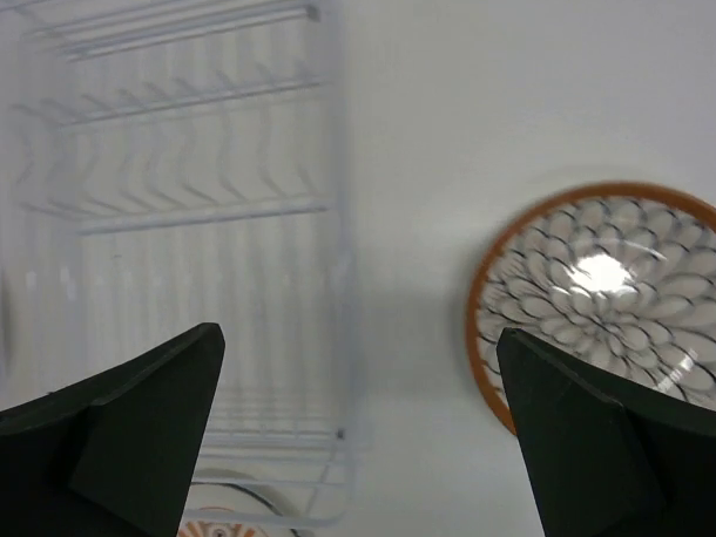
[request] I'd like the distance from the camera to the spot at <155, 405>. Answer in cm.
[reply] Maybe 10 centimetres.
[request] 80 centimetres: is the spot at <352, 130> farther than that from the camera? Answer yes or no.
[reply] no
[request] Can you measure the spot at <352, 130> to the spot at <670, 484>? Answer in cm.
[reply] Around 35 centimetres, point to point.
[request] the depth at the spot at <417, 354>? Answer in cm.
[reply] 37 centimetres or so.
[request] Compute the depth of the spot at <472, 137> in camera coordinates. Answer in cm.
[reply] About 36 centimetres.
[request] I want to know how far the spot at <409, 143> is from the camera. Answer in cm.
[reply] Depth: 37 centimetres.
